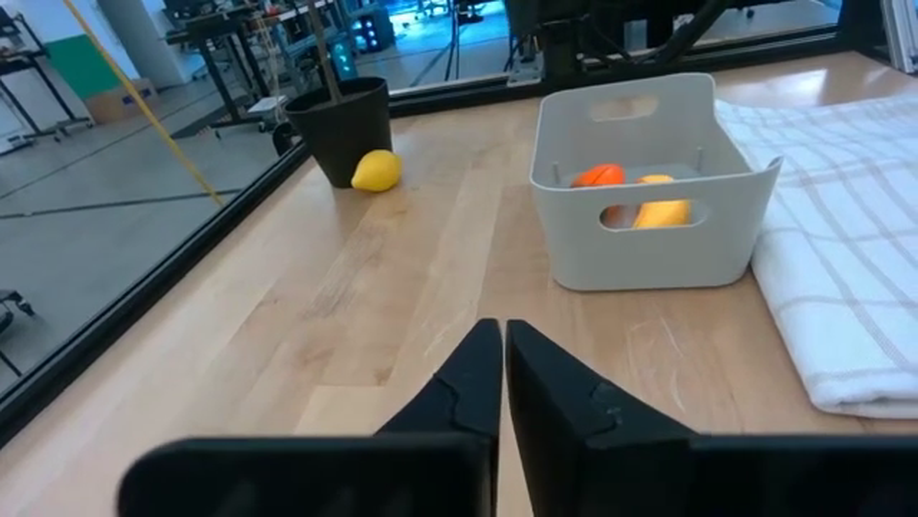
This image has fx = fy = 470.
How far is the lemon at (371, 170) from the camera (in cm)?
50.3
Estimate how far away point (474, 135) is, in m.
0.615
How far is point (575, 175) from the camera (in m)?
0.453
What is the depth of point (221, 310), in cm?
38.9
